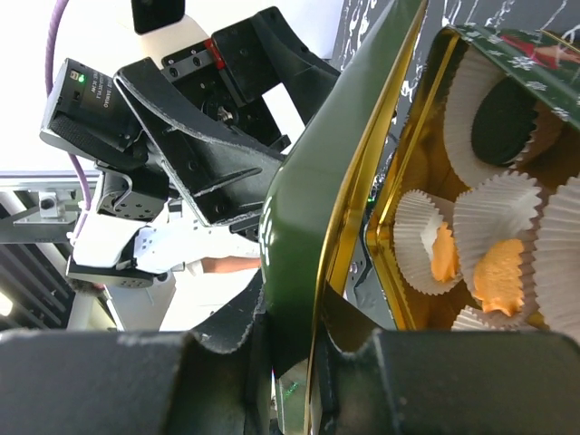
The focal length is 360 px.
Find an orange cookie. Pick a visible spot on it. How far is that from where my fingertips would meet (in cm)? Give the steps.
Where the fingertips would meet: pixel (289, 267), depth: about 14.9 cm
Orange cookie: pixel (496, 275), depth: about 18.8 cm
Forward = object depth - fingertip depth = 18.8 - 14.9 = 3.9 cm
Right of the fingertips: about 11.0 cm
Down from the fingertips: about 1.0 cm
Total distance = sqrt(forward^2 + right^2 + down^2) = sqrt(3.9^2 + 11.0^2 + 1.0^2) = 11.7 cm
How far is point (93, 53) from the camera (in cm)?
56.9
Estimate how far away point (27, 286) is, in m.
3.39
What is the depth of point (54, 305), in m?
3.82
